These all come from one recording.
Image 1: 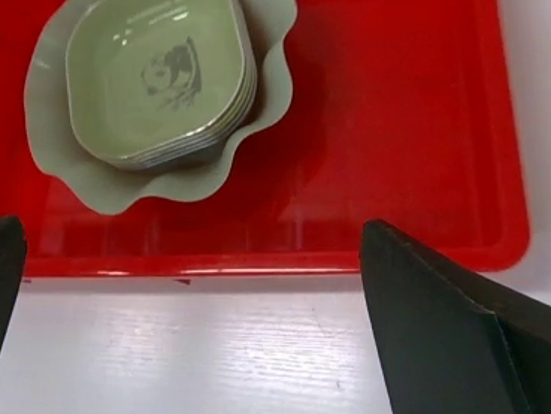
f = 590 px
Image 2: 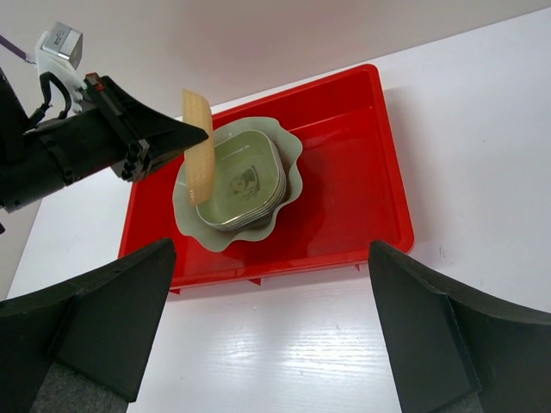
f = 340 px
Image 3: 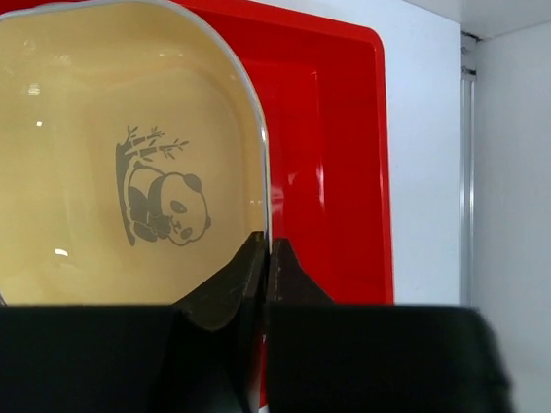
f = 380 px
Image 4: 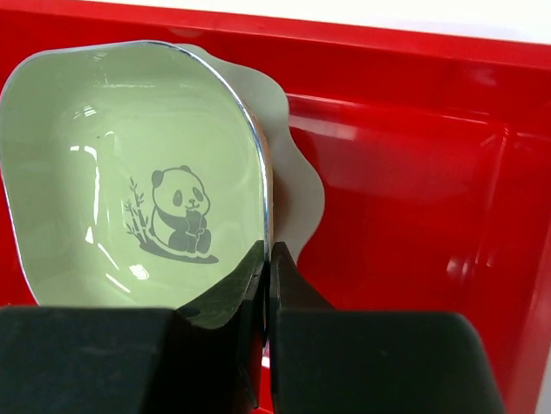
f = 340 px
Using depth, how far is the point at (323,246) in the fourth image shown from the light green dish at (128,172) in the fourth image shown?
approximately 5.9 inches
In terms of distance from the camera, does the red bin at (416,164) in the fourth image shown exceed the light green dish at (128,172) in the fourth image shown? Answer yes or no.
yes
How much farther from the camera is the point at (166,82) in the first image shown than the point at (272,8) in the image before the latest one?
7.1 inches
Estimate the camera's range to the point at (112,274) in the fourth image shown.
approximately 7.9 inches
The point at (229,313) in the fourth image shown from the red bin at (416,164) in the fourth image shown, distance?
approximately 8.5 inches
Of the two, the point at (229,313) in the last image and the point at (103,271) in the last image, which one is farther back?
the point at (103,271) in the last image
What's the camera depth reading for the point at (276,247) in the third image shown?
approximately 4.9 inches
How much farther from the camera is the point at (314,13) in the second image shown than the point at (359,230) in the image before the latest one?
5.6 inches
